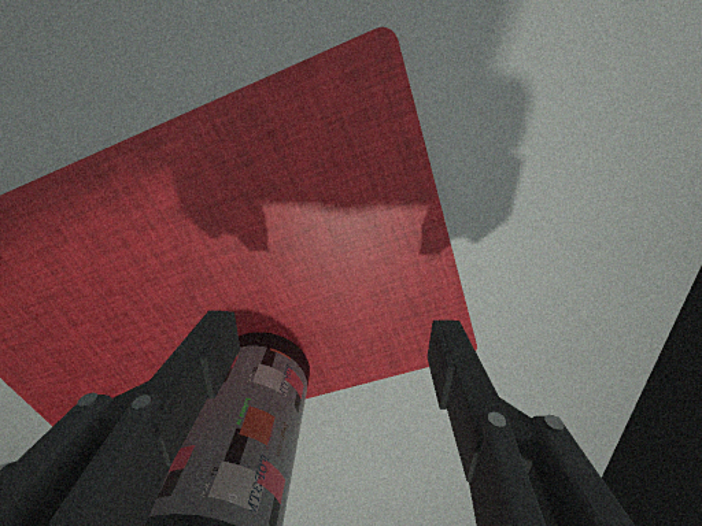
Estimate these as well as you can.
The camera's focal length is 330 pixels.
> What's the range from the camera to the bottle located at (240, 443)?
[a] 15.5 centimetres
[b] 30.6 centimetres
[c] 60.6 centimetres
a
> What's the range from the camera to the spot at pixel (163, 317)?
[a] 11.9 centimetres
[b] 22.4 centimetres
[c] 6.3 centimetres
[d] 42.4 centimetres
b
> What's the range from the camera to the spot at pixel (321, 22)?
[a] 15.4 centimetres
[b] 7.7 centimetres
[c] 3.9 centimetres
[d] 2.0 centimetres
a
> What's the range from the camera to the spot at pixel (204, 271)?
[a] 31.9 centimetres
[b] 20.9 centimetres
b
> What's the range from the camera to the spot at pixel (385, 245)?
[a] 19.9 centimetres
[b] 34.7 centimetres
a
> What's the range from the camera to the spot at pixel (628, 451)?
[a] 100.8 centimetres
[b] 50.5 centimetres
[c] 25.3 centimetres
b
